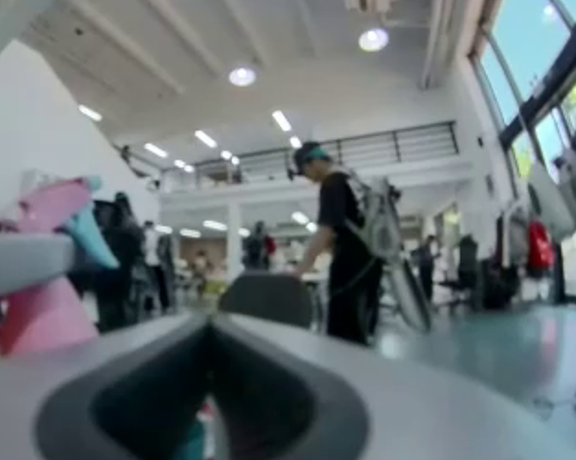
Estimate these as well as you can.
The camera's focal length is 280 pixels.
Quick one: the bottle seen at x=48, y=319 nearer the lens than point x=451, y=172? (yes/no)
yes

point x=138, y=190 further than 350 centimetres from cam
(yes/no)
yes

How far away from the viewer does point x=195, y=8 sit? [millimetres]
4476 millimetres

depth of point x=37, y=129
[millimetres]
2507 millimetres

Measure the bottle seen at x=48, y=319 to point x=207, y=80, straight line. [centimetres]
810.8 centimetres

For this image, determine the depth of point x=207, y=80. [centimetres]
673.1 centimetres

